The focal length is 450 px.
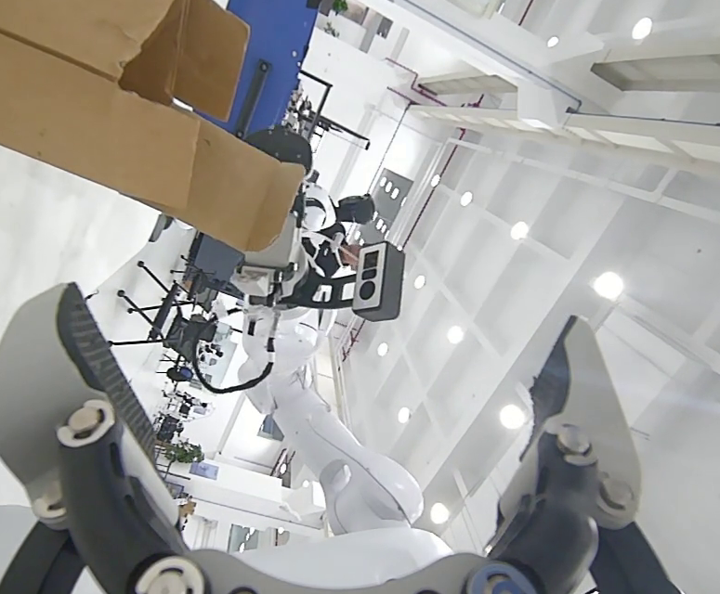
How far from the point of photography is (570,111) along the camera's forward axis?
614.8cm

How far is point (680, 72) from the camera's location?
5.156 m

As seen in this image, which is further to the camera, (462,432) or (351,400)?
(351,400)

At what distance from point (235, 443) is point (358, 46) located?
663.0cm

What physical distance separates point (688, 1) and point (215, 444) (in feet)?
27.317

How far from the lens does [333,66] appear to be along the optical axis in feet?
23.215

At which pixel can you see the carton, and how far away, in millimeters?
(97, 98), 198 millimeters

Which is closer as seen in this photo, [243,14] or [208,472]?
[243,14]

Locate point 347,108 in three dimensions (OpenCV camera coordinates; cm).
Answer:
(-19.9, -313.5, 738.5)

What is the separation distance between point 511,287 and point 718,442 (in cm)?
300.0

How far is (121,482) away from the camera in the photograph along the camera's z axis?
0.066 m

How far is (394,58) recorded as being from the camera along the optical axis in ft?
24.003

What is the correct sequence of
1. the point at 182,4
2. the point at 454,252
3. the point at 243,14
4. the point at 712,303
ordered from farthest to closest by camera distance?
1. the point at 454,252
2. the point at 712,303
3. the point at 243,14
4. the point at 182,4

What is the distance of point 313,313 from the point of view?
483 millimetres

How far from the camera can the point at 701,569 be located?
4.303m

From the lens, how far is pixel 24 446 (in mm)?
70

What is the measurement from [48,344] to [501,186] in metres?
7.745

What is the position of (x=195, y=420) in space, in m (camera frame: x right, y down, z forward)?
(-2.612, 1.976, 6.880)
